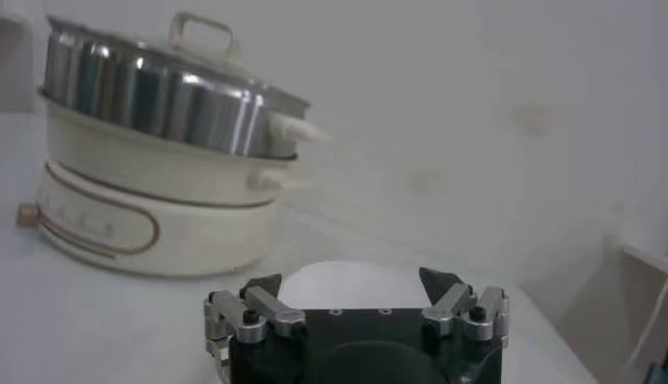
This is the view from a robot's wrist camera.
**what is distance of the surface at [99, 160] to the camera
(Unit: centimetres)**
32.4 centimetres

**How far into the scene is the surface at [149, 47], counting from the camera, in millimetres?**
306 millimetres

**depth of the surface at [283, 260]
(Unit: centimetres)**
50.2 centimetres

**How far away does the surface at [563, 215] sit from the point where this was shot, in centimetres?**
67.9 centimetres

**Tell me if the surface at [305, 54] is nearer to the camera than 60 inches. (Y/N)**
Y

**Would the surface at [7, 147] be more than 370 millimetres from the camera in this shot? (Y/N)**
Y

